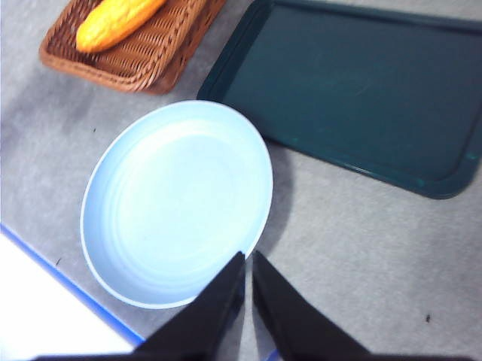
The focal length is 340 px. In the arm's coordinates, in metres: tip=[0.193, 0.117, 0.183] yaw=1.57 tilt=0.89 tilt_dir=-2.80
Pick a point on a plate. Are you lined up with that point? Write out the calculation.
Plate: pixel (177, 204)
Spot straight below the gripper: (326, 306)
Offset right in the picture ≈ -0.135 m
Offset up in the picture ≈ 0.096 m
Picture right, in the arm's axes = (cos(yaw), sin(yaw)) = (cos(1.57), sin(1.57)) = (0.001, 1.000)
Picture up, in the arm's axes = (-sin(yaw), cos(yaw)) = (-1.000, 0.001)
Move = offset right × picture right + offset up × picture up = -0.135 × (0.001, 1.000) + 0.096 × (-1.000, 0.001) = (-0.096, -0.135) m
Goal = tip + move = (0.193, 0.117) + (-0.096, -0.135) = (0.097, -0.018) m
Distance to move = √((-0.096)² + (-0.135)²) = 0.166 m
Lined up (within 0.02 m)? 0.166 ≥ 0.02, so no
